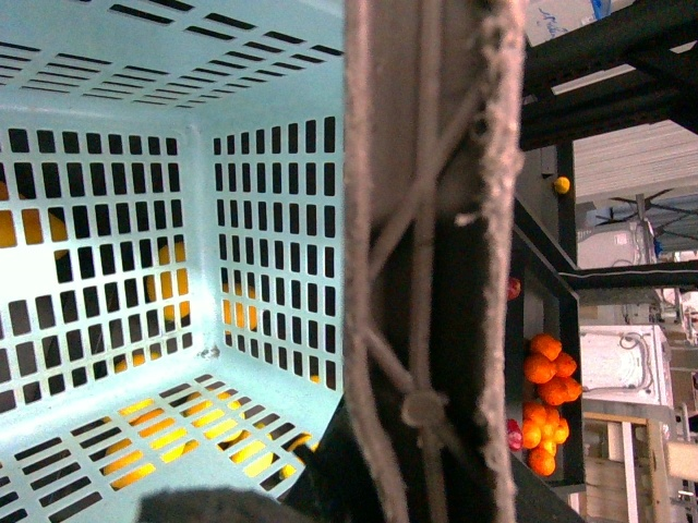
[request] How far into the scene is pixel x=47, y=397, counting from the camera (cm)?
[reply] 28.4 centimetres from the camera.
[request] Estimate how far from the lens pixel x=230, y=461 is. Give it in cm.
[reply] It's about 26.4 centimetres away.
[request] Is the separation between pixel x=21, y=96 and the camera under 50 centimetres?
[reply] yes
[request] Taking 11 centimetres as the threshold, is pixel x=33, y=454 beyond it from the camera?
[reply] yes
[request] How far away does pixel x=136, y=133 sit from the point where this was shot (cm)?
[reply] Maybe 29.2 centimetres.
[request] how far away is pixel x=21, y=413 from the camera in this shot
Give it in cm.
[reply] About 27.5 centimetres from the camera.
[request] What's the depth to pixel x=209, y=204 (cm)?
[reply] Looks like 33.7 centimetres.
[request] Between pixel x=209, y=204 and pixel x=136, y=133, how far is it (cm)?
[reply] ~7.1 centimetres
